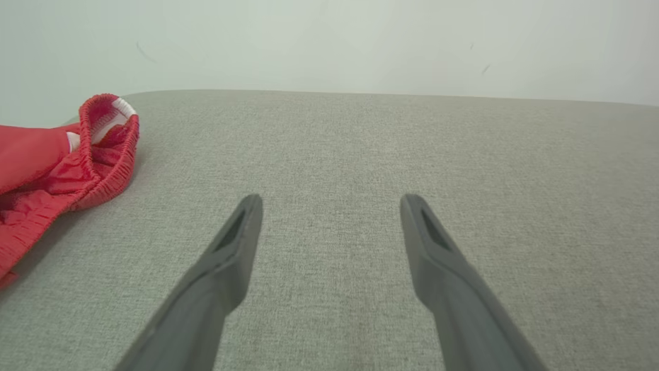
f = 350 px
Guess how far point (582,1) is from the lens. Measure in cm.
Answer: 53.4 cm
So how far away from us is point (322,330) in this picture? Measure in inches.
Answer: 7.0 in
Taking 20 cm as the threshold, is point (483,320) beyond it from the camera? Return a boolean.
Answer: false
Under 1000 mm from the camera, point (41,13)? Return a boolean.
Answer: true
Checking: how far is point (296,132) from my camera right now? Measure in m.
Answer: 0.335 m
